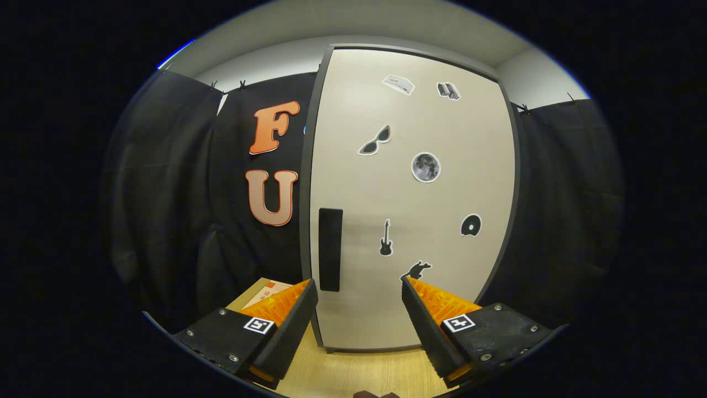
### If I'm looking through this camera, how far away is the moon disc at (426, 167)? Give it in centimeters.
About 24.9 cm.

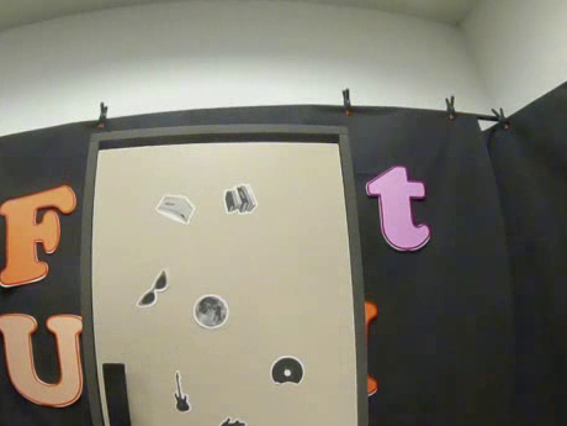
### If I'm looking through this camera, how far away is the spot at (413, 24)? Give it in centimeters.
About 196.3 cm.

